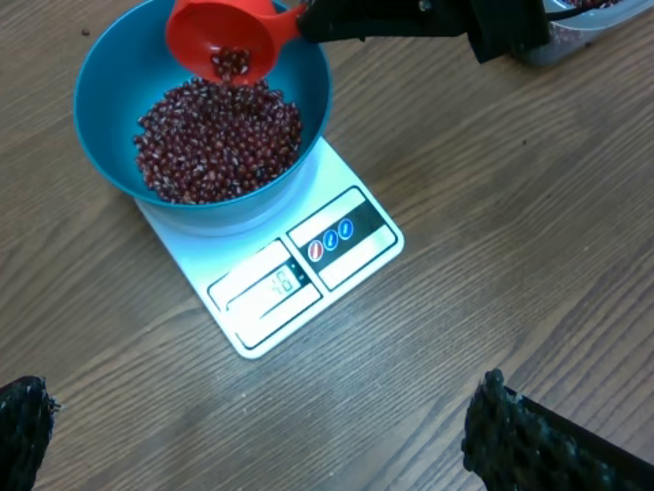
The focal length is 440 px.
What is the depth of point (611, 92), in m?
0.384
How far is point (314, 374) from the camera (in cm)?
32.4
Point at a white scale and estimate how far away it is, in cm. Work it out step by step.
Location: (271, 268)
Opposite edges: (191, 284), (353, 174)
Size in the image = √((353 − 191)² + (284 − 174)²) = 196 px
Actual size ≈ 15.1 cm
Distance = focal length × actual size / size in the image = 440 × 15.1 / 196 = 33.9 cm
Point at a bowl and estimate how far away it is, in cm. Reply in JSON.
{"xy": [130, 72], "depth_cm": 32.6}
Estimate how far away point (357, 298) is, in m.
0.340
